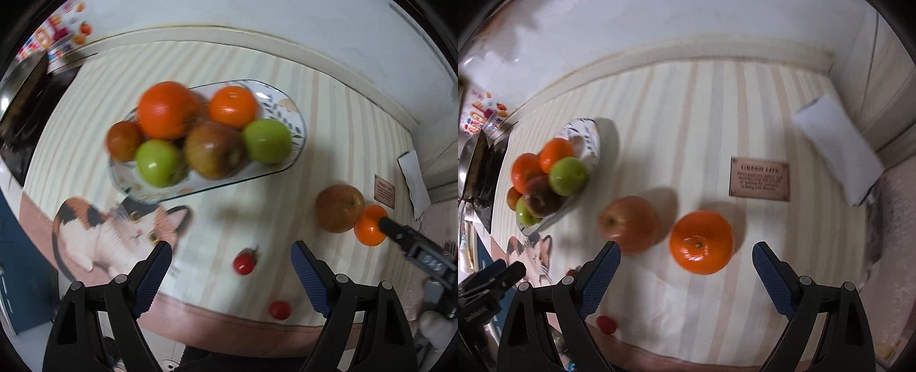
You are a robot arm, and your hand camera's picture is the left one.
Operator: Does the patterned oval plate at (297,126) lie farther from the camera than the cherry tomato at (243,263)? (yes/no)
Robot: yes
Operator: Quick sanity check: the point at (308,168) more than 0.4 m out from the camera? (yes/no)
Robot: no
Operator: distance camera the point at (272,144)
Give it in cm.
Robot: about 18.1 cm
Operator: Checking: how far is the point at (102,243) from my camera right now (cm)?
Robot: about 20.3 cm
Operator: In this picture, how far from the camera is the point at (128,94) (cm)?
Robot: about 25.0 cm
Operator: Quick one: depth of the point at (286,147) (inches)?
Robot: about 7.4 in
